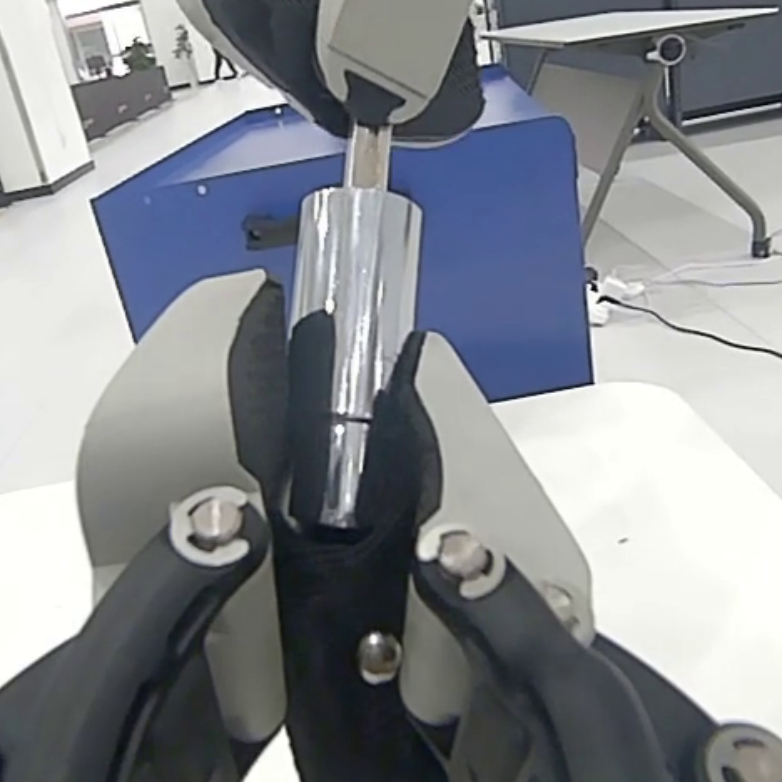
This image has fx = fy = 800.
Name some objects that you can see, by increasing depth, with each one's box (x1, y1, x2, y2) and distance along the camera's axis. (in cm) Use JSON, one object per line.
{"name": "blue box", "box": [92, 70, 592, 401], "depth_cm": 66.6}
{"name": "white folding table", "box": [481, 7, 777, 257], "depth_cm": 246.0}

